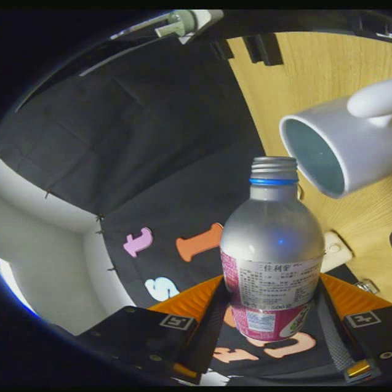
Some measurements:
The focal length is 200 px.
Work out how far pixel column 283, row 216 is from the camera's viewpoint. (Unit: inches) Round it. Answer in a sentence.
Looking through the camera, pixel column 283, row 216 is about 4in away.

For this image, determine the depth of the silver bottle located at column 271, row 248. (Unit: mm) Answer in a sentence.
The silver bottle located at column 271, row 248 lies at roughly 89mm from the camera.

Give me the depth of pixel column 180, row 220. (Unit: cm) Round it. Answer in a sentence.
Looking through the camera, pixel column 180, row 220 is about 105cm away.

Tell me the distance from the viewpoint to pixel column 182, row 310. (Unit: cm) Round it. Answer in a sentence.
The camera sees pixel column 182, row 310 at a depth of 9cm.

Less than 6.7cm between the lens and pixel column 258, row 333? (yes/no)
no

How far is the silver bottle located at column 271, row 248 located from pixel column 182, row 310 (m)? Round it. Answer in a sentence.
Pixel column 182, row 310 lies at a distance from the silver bottle located at column 271, row 248 of about 0.06m.

